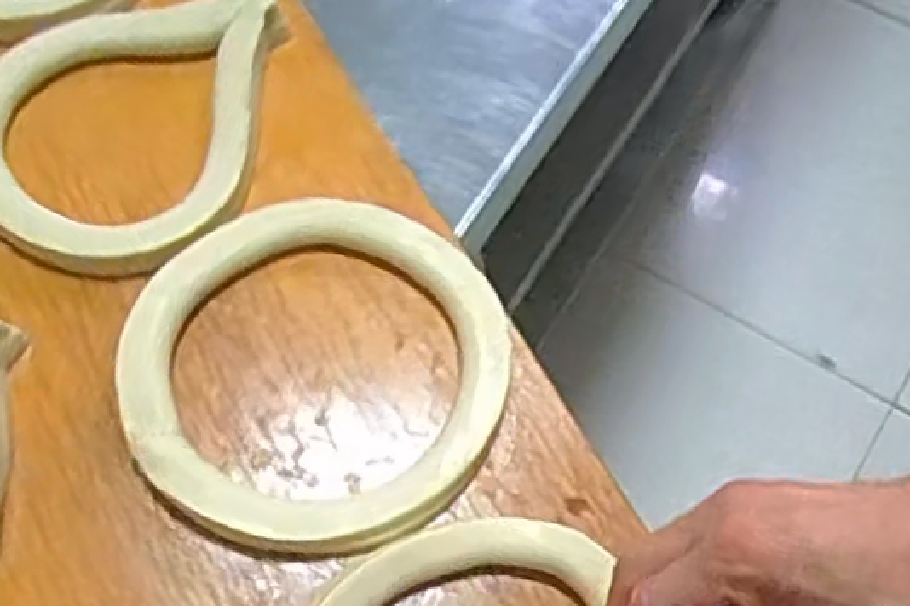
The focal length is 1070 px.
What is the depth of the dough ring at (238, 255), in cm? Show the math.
Opposite edges: (114, 375), (509, 375)
Actual span ≈ 18.4 cm
Span in the image = 509 − 114 = 395 px
Distance from the camera = focal length × actual span / span in the image = 1070 × 18.4 / 395 = 49.8 cm
